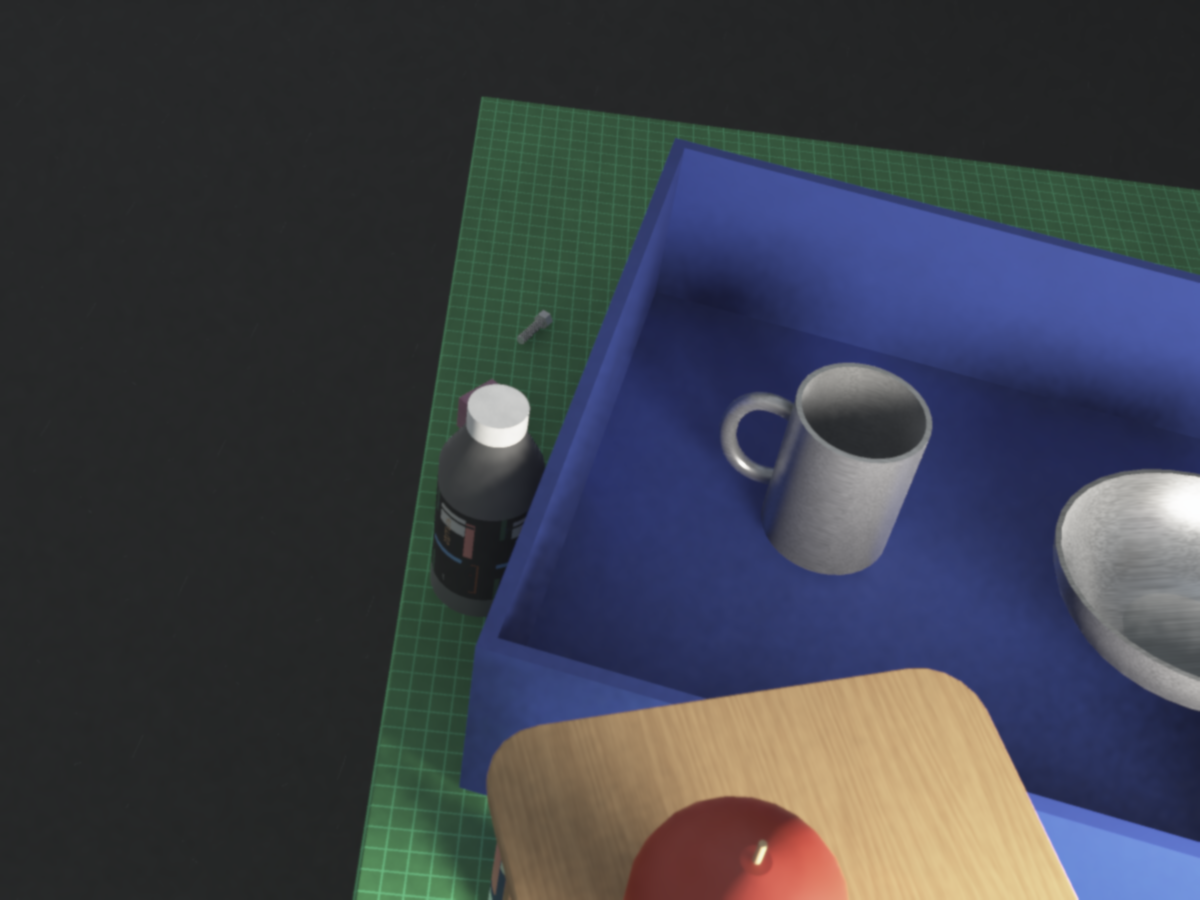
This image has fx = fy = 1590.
Question: I need to know which of the bottle at [483, 498] and the spot at [850, 418] is farther from the camera.
Answer: My answer is the spot at [850, 418].

Question: How far does the bottle at [483, 498] sit from the bolt at [535, 326]?
Answer: I'd say 242 millimetres.

Question: Distance of the mug at [826, 484] from the lens?
Answer: Approximately 853 millimetres.

Question: From where this photo was taken, how far away is the bolt at [535, 326]?
Answer: 1005 millimetres or so.

